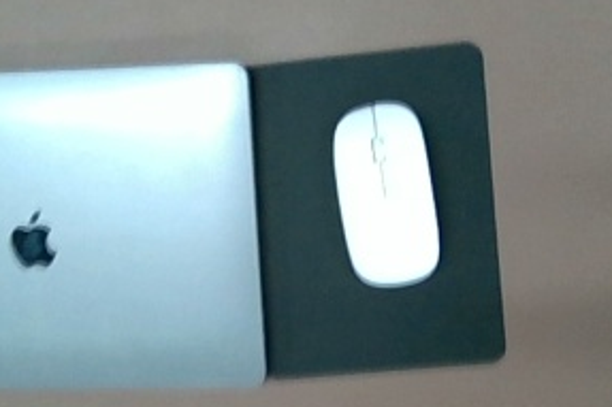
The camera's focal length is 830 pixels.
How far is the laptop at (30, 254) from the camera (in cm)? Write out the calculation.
Physical span ≈ 20.9 cm
Endpoints: (22, 74), (36, 387)
Span in the image = √((36 - 22)² + (387 - 74)²) = 313 px
Depth = focal length × physical span / span in the image = 830 × 20.9 / 313 = 55.4 cm
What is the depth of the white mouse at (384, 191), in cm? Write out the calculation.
Physical span ≈ 11.7 cm
Endpoints: (372, 103), (398, 286)
Span in the image = √((398 - 372)² + (286 - 103)²) = 185 px
Depth = focal length × physical span / span in the image = 830 × 11.7 / 185 = 52.5 cm
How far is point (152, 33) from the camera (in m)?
0.52
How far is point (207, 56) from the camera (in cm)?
52.3
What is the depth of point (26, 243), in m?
0.54
